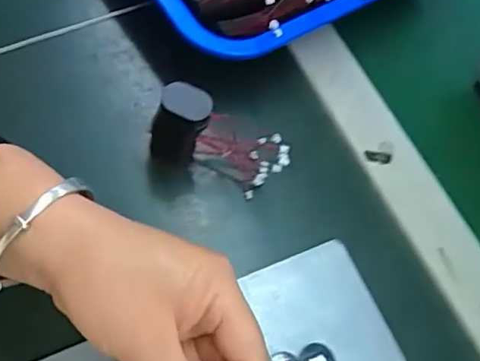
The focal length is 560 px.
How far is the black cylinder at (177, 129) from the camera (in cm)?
33.7
